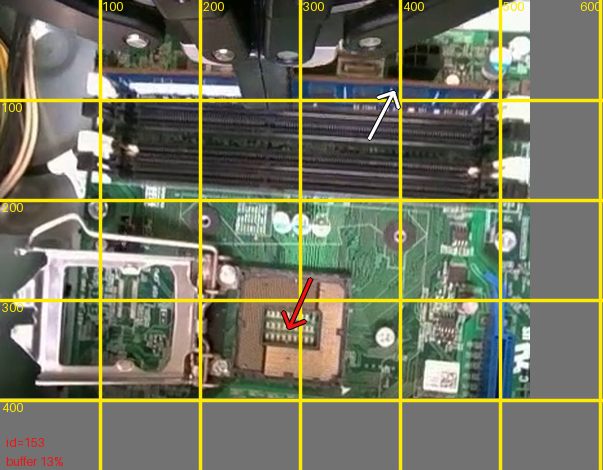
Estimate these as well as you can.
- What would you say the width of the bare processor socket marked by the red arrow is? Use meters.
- 0.039 metres.
